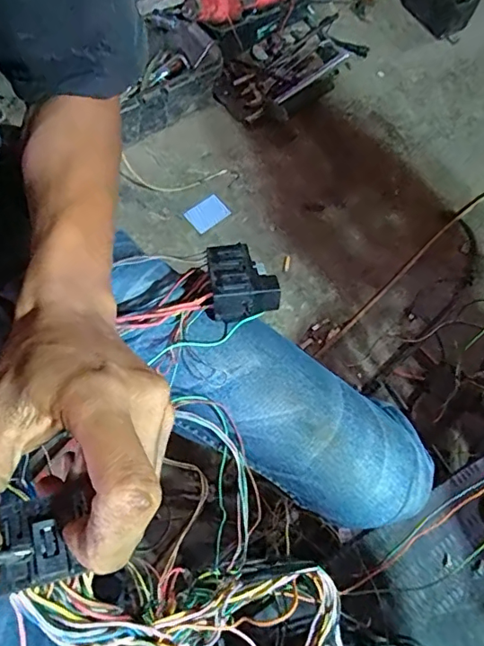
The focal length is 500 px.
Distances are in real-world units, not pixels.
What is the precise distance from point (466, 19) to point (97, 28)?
4.442 feet

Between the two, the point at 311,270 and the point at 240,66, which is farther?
the point at 240,66

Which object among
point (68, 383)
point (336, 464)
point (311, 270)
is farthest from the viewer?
point (311, 270)

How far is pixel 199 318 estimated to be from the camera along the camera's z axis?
467mm

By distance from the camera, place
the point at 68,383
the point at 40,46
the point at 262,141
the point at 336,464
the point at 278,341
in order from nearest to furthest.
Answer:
the point at 68,383
the point at 40,46
the point at 336,464
the point at 278,341
the point at 262,141

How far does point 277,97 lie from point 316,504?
3.465 ft

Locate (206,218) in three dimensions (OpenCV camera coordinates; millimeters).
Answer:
(-78, -224, 1082)

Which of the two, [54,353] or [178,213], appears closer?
[54,353]

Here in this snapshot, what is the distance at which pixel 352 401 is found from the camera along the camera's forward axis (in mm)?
443

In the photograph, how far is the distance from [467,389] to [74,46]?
0.890 metres

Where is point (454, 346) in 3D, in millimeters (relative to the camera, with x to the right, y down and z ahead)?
(412, 45, 995)

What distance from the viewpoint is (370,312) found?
1031 millimetres

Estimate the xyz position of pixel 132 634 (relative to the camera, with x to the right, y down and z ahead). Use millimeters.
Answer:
(-42, 121, 195)

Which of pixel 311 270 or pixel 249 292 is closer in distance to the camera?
pixel 249 292

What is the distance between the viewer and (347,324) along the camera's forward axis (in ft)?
3.358

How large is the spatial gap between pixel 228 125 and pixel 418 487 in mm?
985

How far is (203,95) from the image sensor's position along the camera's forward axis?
1.198m

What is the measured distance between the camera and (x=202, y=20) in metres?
1.109

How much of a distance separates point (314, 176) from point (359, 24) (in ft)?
1.767

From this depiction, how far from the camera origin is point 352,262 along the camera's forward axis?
3.543ft

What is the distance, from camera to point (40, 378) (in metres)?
0.206

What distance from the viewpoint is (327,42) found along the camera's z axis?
4.320 feet

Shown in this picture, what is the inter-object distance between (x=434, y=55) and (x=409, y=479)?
131.1cm
